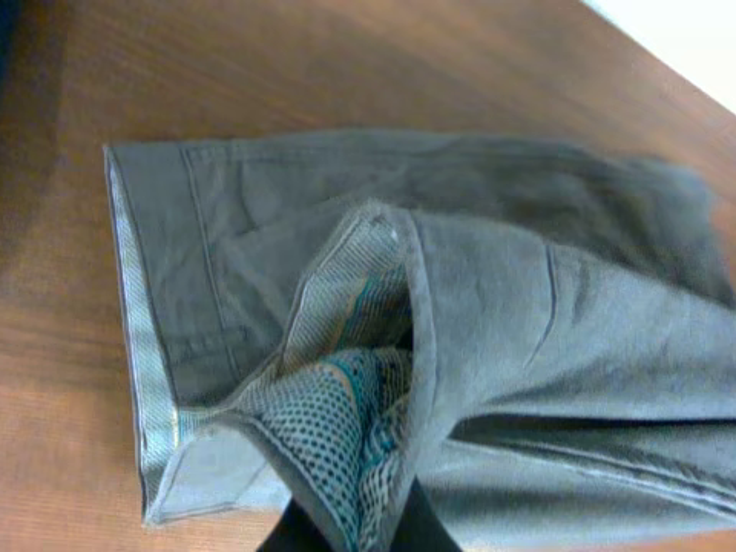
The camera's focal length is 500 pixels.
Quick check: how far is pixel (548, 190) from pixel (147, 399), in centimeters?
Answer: I'd say 33.5 cm.
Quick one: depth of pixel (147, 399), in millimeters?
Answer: The camera is 256 mm from pixel (147, 399).
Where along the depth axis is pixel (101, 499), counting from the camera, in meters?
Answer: The camera is 0.249 m from pixel (101, 499).
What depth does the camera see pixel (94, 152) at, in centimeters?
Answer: Close to 26.7 cm.
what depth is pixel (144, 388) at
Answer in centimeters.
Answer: Depth: 25.7 cm.
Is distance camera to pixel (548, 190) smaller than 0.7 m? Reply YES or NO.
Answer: YES
